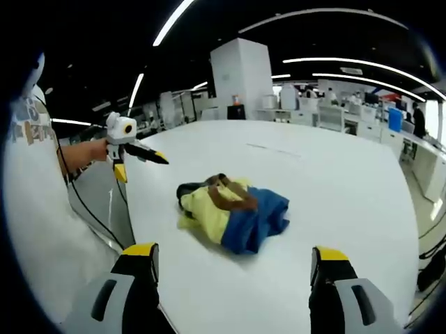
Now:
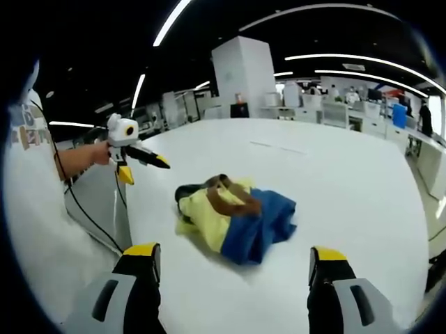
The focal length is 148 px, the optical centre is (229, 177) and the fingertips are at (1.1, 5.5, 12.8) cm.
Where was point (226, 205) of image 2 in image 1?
[225, 201]
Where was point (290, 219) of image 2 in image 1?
[283, 215]
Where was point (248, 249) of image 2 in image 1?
[245, 241]
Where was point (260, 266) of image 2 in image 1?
[257, 256]
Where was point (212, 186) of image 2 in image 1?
[212, 184]
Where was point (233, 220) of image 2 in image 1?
[232, 214]
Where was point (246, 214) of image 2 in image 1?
[244, 210]
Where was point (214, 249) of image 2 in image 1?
[215, 241]
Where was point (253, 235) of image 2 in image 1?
[249, 228]
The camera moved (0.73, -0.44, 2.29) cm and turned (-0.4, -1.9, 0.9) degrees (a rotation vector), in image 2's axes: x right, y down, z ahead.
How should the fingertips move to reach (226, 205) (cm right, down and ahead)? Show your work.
Same point in image 1: (225, 201)
Lens distortion: small
With the camera's turn undone = (225, 201) rotated by (0.4, 1.9, -0.9) degrees = (230, 200)
Parallax in y = 200 - 205 = -5 px, too small to triangulate
Depth by eye ≈ 22.4 cm
Right of the camera = (x - centre x) * depth / focal length = (226 - 229) * 22.4 / 148 = -0.5 cm
Down from the camera = (y - centre y) * depth / focal length = (205 - 177) * 22.4 / 148 = 4.2 cm
From the fingertips = (right, down, depth) - fingertips = (-0.5, 4.2, 22.4) - (1.1, 5.5, 12.8) = (-1.6, -1.3, 9.6) cm
Between the fingers? no
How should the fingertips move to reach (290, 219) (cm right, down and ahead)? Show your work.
Same point in image 1: (283, 215)
Lens distortion: small
With the camera's turn undone = (283, 215) rotated by (0.4, 1.9, -0.9) degrees = (289, 213)
Parallax in y = 213 - 219 = -6 px, too small to triangulate
Depth by eye ≈ 23.2 cm
Right of the camera ≈ 10.4 cm
Down from the camera ≈ 7.3 cm
From the fingertips = (right, down, depth) - fingertips = (10.4, 7.3, 23.2) - (1.1, 5.5, 12.8) = (9.3, 1.8, 10.4) cm
Between the fingers? no
